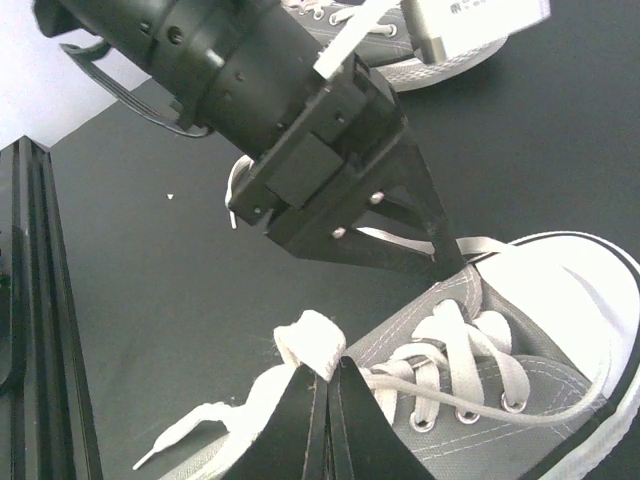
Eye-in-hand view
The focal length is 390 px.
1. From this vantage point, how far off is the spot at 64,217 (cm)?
Depth: 39.5 centimetres.
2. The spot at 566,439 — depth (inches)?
About 5.3 inches.
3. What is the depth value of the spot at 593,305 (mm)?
It's about 144 millimetres away.
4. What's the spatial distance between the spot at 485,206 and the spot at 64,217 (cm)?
They're about 39.2 centimetres apart.
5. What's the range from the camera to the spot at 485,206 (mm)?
Estimated at 234 millimetres.
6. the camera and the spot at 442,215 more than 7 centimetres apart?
Yes
